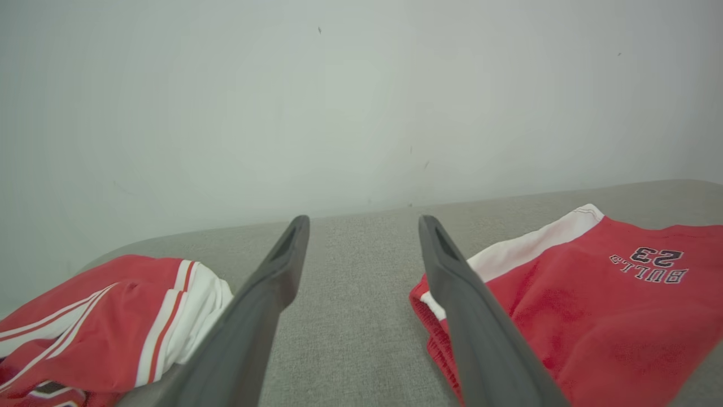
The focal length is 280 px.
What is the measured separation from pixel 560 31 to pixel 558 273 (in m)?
0.460

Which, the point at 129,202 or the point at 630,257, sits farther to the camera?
the point at 129,202

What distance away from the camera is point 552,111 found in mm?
520

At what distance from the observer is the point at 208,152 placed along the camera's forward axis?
18.80 inches

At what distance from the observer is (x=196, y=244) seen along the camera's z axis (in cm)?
35.4

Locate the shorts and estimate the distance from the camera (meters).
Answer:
[592, 316], 0.179 meters

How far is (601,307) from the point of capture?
0.627 feet

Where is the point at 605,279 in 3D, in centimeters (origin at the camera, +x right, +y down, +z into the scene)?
(20.4, 7.0, 22.1)

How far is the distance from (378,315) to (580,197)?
1.213 feet

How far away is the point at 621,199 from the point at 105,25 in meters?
0.782

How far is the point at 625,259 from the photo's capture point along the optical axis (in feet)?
0.826

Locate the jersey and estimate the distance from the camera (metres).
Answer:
[96, 323], 0.197 metres

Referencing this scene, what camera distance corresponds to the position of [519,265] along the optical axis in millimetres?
225

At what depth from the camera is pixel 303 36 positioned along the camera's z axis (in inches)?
16.34

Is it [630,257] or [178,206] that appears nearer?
[630,257]

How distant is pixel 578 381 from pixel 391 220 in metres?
0.249

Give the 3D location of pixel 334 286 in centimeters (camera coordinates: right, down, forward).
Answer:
(-2.4, 8.5, 26.0)

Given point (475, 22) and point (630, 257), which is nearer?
point (630, 257)

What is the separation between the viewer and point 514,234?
31.5 cm
